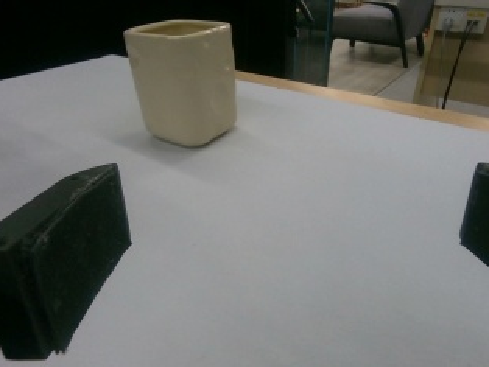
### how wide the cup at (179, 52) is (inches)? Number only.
3.8

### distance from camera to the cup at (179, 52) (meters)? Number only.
0.289

